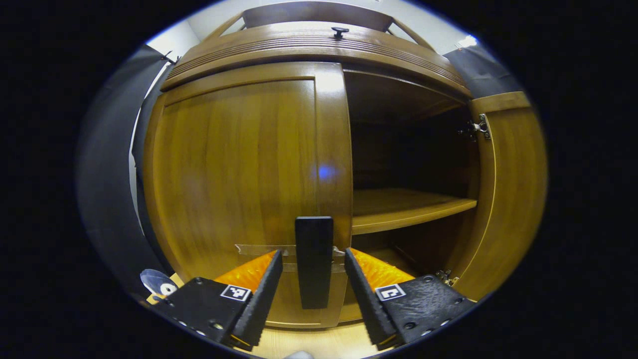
Estimate the real-world distance between pixel 362,179 and pixel 343,88. No need to be exact. Say it as you would aloud. -> three hundred eighty-five millimetres
Estimate the real-world distance between pixel 270,224 and pixel 225,112. No need to be exact. Say it as you would aloud. -> one hundred thirty millimetres
Estimate the real-world distance between pixel 417,153 and pixel 276,92. No need to be exact. Say it as you would aloud. -> three hundred eighty-five millimetres
distance from camera to pixel 362,179? No need to be exact. Say it as you would aloud. -> four hundred eighty-two millimetres
